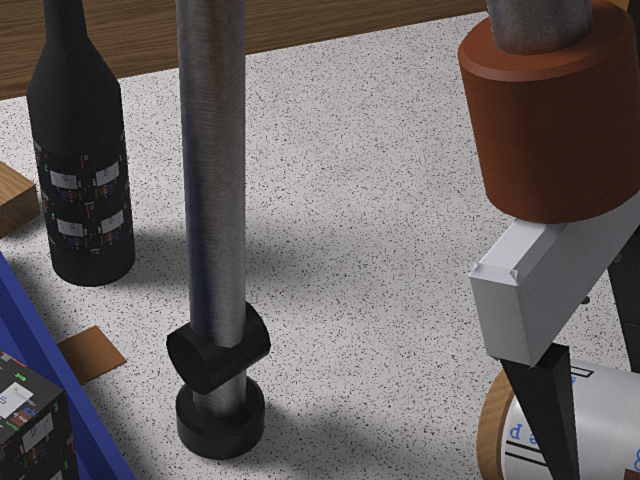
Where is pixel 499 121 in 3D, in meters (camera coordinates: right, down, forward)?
(0.073, -0.048, 0.497)

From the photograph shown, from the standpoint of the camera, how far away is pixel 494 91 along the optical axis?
1.604ft

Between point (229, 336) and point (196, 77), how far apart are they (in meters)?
0.228

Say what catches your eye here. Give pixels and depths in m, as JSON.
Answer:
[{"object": "tile", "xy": [90, 354], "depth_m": 1.033}]

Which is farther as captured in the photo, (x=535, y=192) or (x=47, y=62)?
(x=47, y=62)

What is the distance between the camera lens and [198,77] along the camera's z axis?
72.9 centimetres

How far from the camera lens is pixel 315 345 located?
1053 mm

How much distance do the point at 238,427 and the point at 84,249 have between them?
0.758 feet

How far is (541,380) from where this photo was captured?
54.0cm

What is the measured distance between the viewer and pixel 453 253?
3.757ft

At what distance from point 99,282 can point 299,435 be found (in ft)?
0.797

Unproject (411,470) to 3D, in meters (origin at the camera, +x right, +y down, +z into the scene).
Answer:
(0.072, 0.180, 0.960)

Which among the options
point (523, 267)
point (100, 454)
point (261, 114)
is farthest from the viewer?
point (261, 114)

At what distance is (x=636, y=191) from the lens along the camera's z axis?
20.28 inches

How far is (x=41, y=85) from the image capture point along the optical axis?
0.967 metres

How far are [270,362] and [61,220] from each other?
0.215 m

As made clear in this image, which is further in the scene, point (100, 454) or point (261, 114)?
point (261, 114)

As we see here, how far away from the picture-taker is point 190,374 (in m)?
0.908
